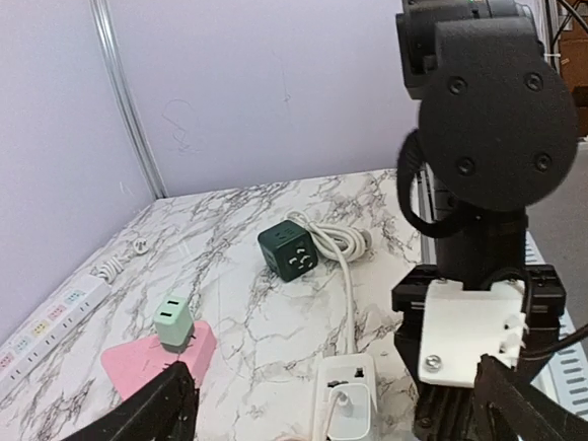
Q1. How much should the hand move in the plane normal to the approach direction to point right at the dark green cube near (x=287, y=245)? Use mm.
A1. 56 mm to the left, then 136 mm down

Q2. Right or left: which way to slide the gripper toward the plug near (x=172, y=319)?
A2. Left

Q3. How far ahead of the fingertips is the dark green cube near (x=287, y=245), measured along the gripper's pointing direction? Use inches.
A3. 11.9 in

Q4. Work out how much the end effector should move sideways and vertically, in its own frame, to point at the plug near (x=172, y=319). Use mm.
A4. 154 mm to the left, then 136 mm down

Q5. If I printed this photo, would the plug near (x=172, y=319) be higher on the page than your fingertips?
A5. Yes

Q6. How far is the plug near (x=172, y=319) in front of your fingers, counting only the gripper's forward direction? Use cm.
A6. 15.9 cm

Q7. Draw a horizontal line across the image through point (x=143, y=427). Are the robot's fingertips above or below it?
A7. Above

